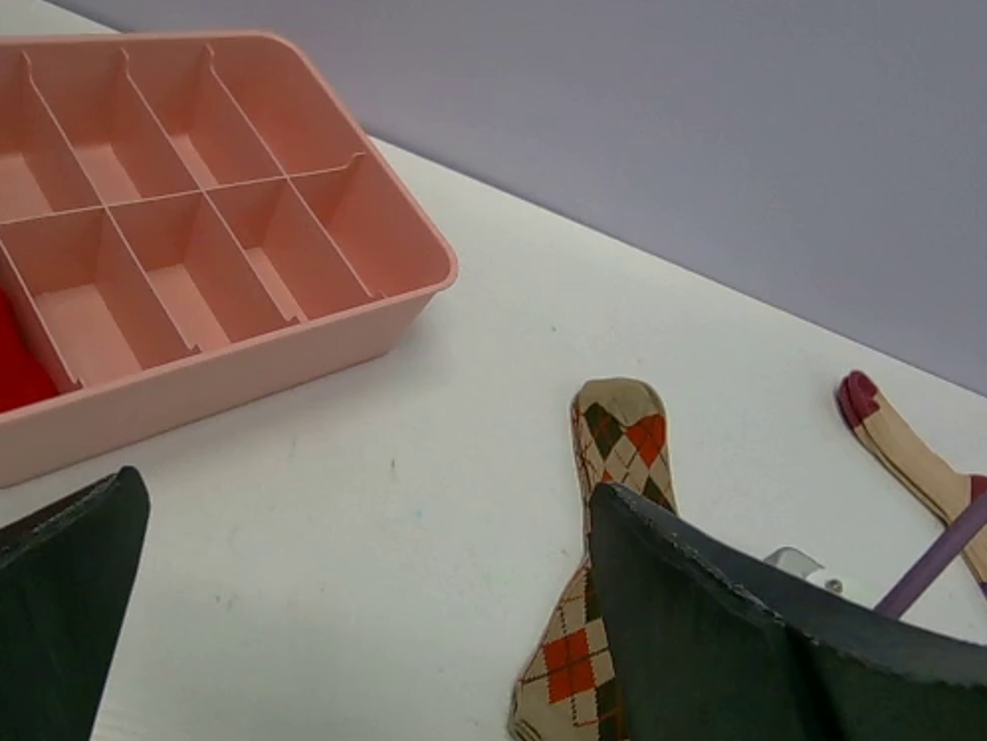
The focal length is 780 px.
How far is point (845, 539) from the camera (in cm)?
61.7
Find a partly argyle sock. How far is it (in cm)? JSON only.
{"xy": [567, 706], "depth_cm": 43.2}
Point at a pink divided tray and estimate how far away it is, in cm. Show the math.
Location: (203, 244)
Endpoints: (66, 37), (199, 417)
Apparent span = √((199 - 66)² + (417 - 37)²) = 403 px
Actual span ≈ 24.2 cm
Distance = focal length × actual span / apparent span = 780 × 24.2 / 403 = 46.8 cm
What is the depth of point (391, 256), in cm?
51.2
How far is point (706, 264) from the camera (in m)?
0.739
